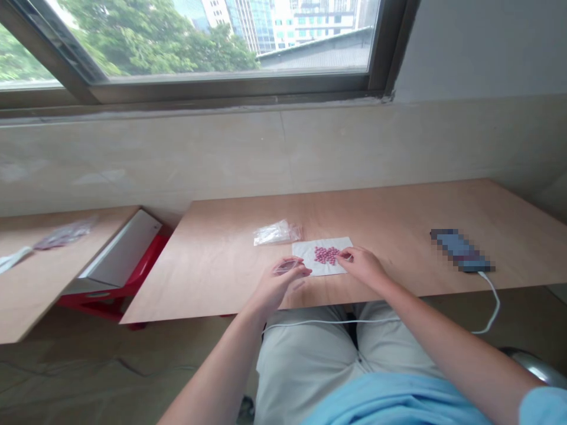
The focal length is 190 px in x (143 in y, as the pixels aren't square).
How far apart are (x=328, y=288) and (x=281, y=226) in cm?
25.8

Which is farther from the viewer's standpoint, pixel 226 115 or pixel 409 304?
pixel 226 115

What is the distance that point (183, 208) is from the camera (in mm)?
831

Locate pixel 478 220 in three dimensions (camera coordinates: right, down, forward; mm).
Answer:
(611, 34, 518)

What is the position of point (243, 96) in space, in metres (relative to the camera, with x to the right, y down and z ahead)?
(-0.099, -0.388, 0.517)

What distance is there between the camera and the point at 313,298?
42.7 centimetres

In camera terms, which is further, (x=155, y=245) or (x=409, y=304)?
(x=155, y=245)

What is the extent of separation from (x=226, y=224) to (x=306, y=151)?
0.42m

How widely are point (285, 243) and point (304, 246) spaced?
0.06 m

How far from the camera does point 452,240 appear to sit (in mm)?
453

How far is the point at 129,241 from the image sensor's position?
2.375 ft

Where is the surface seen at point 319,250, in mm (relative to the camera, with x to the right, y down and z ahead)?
(102, 142, 524)

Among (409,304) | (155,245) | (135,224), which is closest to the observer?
(409,304)

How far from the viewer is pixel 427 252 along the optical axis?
0.46m

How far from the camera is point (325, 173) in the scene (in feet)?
2.26

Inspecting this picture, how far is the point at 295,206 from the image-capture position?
0.71m

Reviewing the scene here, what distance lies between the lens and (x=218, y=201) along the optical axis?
2.594 feet

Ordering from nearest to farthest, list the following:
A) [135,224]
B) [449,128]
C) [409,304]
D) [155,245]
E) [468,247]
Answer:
[409,304], [468,247], [449,128], [135,224], [155,245]

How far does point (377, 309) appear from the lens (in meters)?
0.43

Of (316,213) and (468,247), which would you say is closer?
(468,247)

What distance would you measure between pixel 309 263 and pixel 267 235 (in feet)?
0.54

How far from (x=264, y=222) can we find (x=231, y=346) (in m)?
0.43

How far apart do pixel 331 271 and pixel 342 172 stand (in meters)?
0.46
